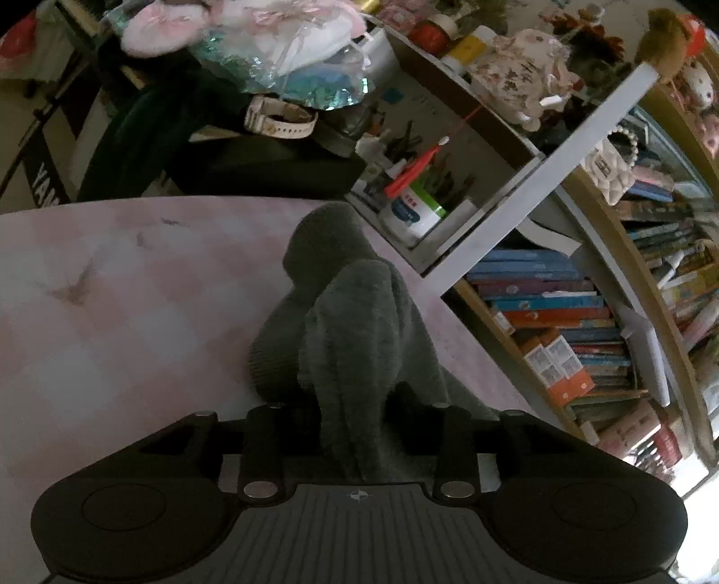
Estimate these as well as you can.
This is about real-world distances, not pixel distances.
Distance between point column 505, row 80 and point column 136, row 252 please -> 0.541 m
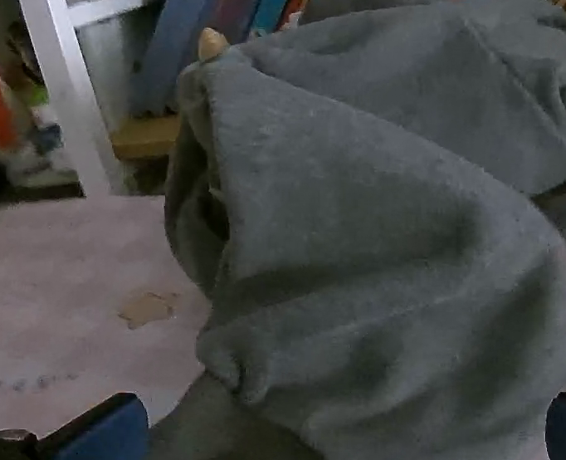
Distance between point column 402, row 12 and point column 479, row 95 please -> 0.050 m
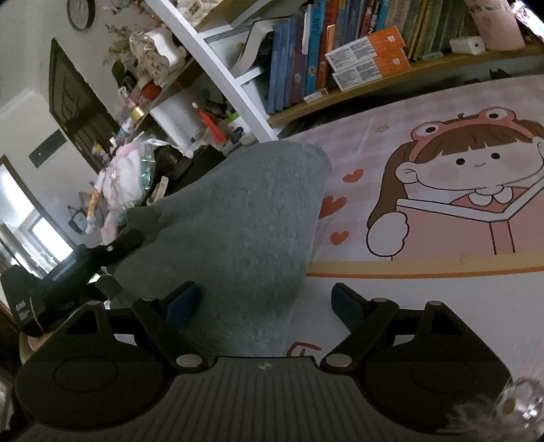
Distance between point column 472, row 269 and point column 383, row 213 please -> 0.093 m
